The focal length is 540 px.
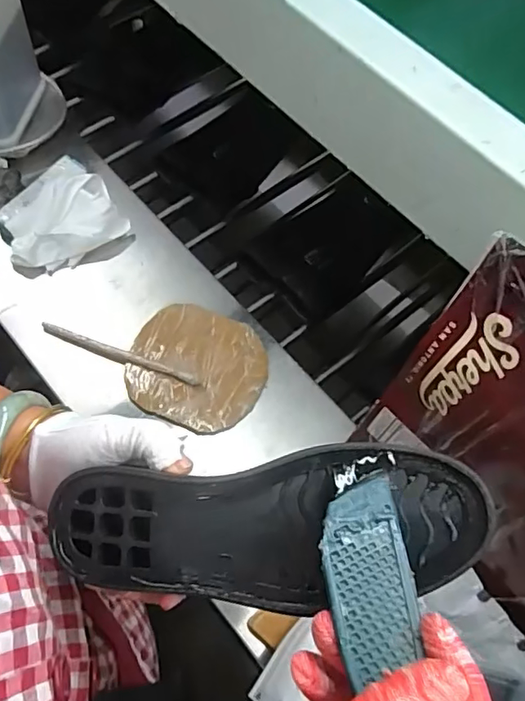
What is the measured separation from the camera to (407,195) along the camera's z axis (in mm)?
401

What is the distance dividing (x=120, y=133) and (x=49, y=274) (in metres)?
0.314

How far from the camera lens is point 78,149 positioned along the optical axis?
75.0 centimetres

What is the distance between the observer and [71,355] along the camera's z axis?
63.2 cm

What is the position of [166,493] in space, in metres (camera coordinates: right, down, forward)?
(-0.052, 0.075, 0.268)

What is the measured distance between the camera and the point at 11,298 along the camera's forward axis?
2.078 feet

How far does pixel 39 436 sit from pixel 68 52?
0.813 m

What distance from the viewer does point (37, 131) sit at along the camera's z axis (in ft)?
2.332

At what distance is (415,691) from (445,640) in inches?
1.06

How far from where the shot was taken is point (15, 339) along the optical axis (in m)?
0.618

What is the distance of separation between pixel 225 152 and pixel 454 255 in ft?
1.521

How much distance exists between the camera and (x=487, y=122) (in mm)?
349

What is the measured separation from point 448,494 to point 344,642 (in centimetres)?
8.9

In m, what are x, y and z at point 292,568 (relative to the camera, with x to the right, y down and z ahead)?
(0.012, 0.111, 0.266)

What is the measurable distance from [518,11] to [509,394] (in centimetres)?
28.0

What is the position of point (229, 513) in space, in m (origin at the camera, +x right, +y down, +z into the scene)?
(-0.020, 0.085, 0.268)

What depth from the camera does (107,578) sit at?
0.867 feet

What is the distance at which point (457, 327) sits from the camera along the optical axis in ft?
1.263
